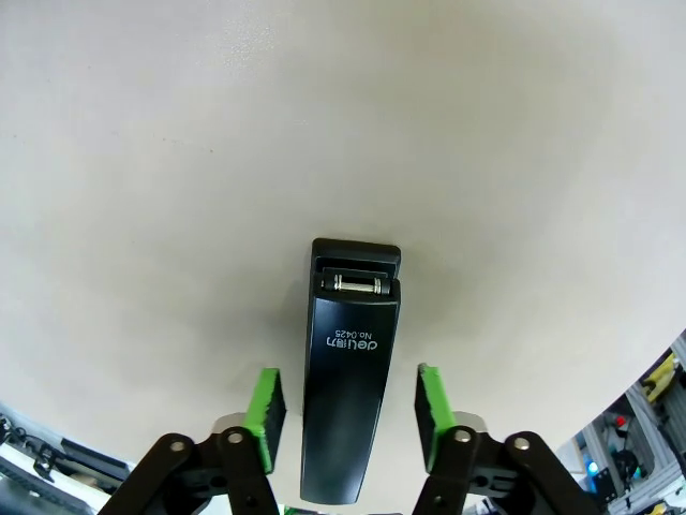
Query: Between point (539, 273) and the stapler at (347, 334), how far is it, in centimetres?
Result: Straight line: 8.7 cm.
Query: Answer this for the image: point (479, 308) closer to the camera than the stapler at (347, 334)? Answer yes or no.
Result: no
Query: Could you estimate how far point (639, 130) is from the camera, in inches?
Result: 4.2 in.
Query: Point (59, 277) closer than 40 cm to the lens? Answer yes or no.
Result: yes
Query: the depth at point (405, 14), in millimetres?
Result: Close to 98 mm.
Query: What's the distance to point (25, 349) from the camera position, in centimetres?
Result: The depth is 21.5 cm.
